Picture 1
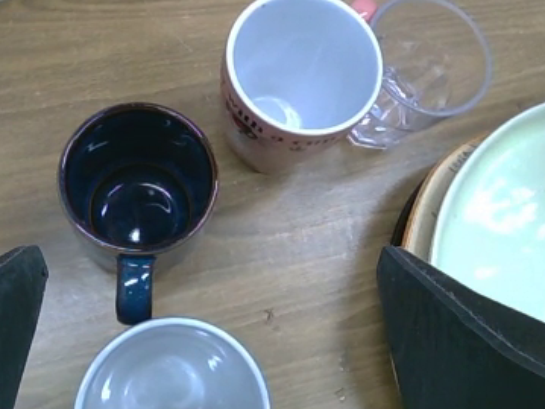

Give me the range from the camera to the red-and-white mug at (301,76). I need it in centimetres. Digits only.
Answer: 30.8
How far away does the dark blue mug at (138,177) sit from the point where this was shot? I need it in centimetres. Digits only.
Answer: 29.6
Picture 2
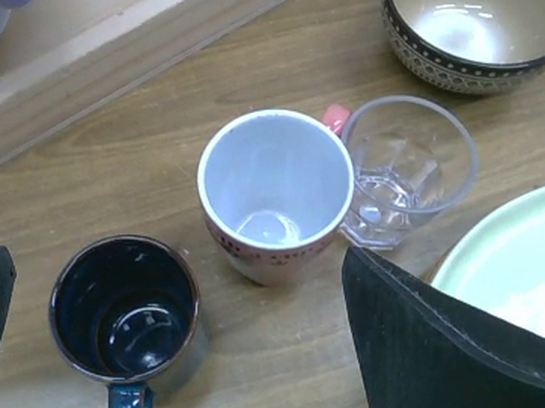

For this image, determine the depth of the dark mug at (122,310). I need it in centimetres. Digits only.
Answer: 30.2
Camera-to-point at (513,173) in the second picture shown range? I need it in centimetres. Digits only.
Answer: 36.7
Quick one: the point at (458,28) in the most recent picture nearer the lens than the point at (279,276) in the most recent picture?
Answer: no
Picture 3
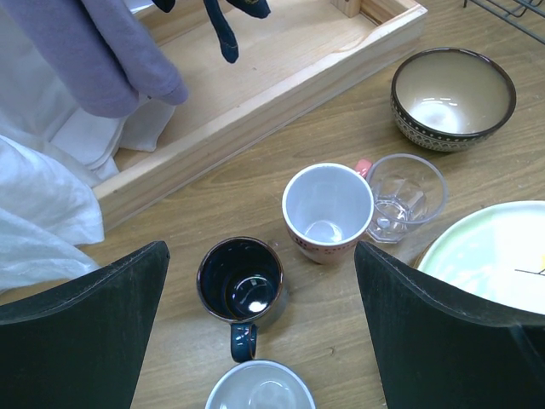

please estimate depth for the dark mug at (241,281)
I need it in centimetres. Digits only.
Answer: 30.5
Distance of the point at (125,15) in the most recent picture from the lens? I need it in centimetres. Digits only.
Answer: 20.9
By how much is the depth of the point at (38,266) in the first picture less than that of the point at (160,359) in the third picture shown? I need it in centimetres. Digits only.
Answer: 15.1
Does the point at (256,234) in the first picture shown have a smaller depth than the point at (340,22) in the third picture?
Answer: yes
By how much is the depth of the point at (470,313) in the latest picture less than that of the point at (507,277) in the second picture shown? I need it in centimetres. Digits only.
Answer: 22.1
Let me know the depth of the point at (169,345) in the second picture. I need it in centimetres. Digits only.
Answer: 30.7
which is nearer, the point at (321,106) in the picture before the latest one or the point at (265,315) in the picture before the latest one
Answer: point at (265,315) in the picture before the latest one
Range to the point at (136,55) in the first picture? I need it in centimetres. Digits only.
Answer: 33.0
